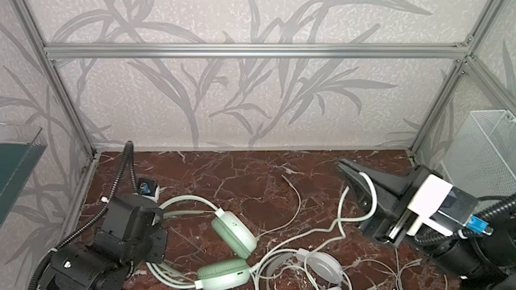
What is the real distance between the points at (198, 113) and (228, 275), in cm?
67.0
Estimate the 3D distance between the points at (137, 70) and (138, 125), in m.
0.226
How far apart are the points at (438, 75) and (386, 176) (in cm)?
86.7
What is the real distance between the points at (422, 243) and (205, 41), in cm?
79.3
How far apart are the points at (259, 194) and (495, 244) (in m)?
0.791
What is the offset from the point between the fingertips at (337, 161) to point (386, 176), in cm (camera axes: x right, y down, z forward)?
4.9, 1.9, -2.3
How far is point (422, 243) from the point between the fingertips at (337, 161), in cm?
13.5
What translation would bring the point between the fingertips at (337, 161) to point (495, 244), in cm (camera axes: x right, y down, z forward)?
14.3, 8.8, -6.2
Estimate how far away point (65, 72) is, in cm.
103.0
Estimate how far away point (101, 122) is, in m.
1.174
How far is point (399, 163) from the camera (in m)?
1.217
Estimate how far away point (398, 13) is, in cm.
91.1
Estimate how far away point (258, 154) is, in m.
1.227
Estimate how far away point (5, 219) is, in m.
0.661
